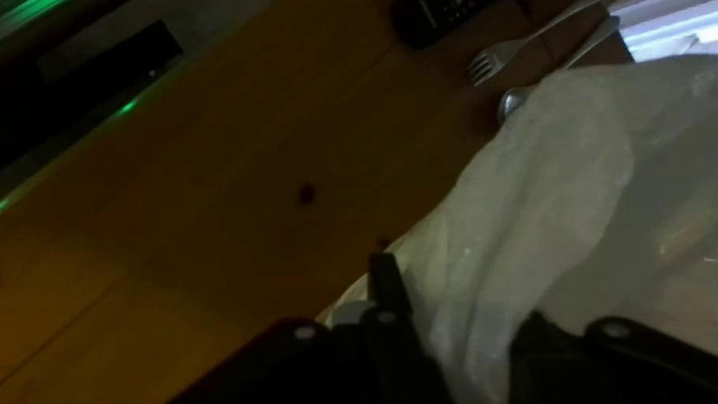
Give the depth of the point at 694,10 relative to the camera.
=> Roughly 58.7 inches.
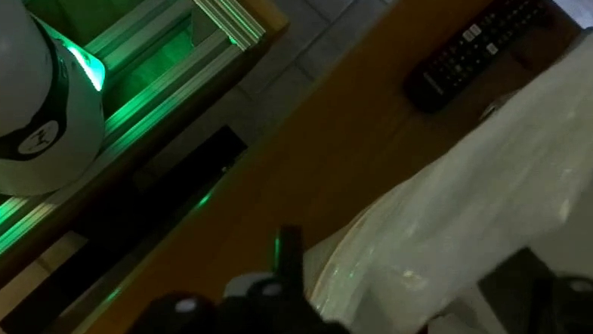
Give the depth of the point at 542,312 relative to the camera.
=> Roughly 5.1 inches.
